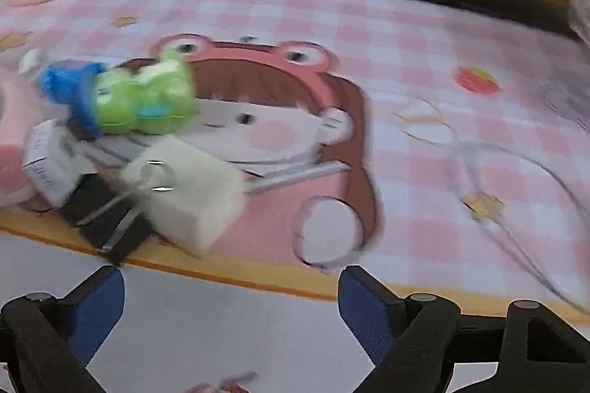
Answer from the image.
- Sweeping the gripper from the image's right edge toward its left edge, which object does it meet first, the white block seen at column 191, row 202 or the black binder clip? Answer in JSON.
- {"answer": "the white block"}
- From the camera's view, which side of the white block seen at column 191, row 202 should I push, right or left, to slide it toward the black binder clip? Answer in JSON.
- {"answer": "right"}
